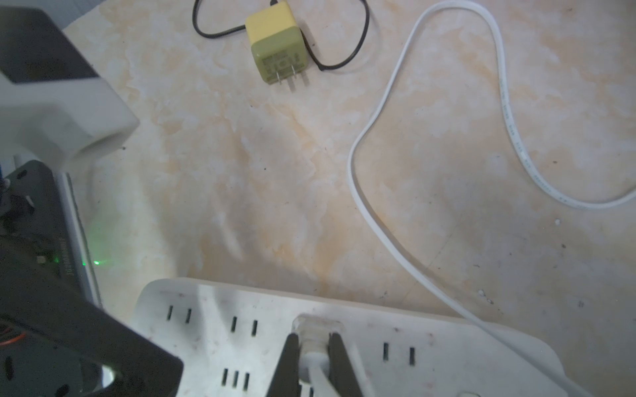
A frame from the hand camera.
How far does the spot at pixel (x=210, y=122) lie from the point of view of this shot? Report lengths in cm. Approximately 19.0 centimetres.
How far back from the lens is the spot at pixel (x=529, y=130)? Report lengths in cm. About 14.6 centimetres from the camera.
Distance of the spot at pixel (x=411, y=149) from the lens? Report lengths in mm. 157 millimetres from the camera.
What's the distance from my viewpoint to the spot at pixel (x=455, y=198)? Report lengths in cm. Roughly 14.4 centimetres from the viewpoint.
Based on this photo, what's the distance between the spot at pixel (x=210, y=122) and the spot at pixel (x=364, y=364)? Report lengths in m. approx 0.197 metres
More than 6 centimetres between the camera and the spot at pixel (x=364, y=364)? Yep.
